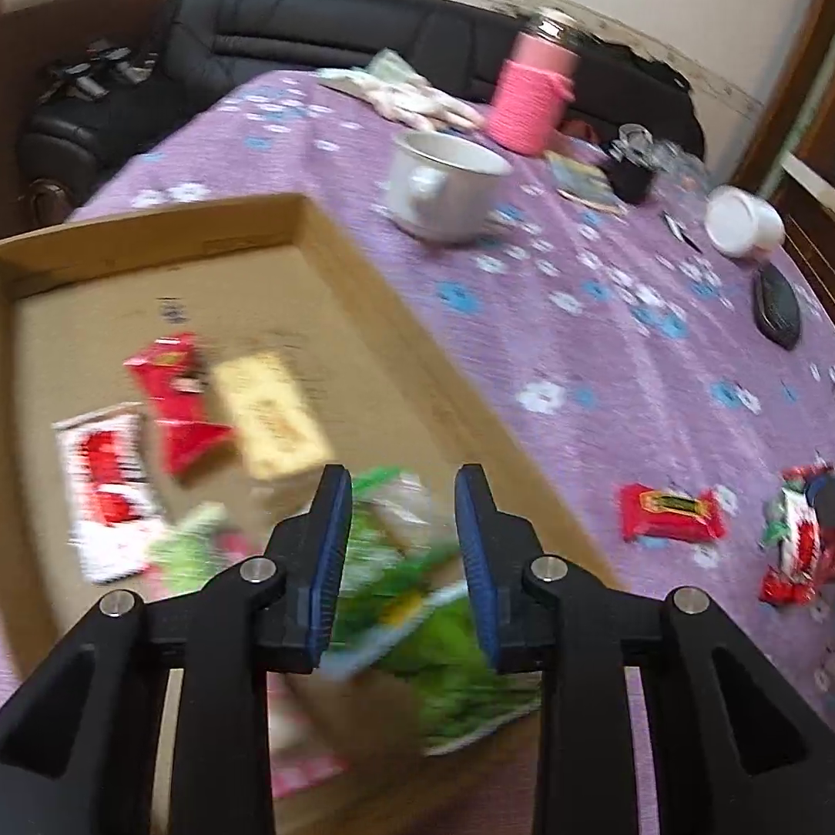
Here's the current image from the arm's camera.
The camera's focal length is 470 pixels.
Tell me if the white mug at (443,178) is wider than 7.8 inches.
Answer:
no
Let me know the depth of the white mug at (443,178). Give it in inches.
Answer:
It's about 11.5 inches away.
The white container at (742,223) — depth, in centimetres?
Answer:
Around 46.9 centimetres.
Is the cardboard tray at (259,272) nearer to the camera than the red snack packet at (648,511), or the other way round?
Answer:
The red snack packet is in front.
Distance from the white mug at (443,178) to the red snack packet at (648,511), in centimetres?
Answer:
Somewhere around 23.5 centimetres.
